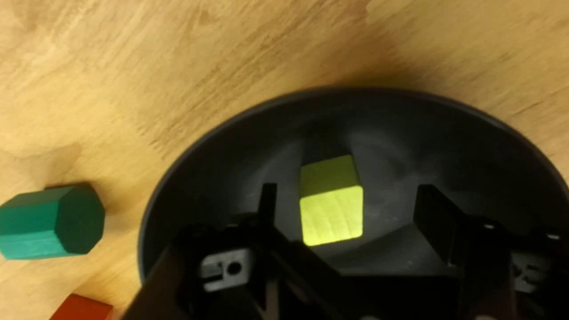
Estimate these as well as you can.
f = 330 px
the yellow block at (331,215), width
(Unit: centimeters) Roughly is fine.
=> 3 centimeters
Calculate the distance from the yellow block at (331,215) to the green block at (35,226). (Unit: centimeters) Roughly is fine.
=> 15 centimeters
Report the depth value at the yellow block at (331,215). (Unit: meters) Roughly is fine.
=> 0.15 meters
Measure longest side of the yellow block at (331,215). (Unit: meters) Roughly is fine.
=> 0.04 meters
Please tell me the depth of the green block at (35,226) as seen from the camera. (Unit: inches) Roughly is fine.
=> 7 inches
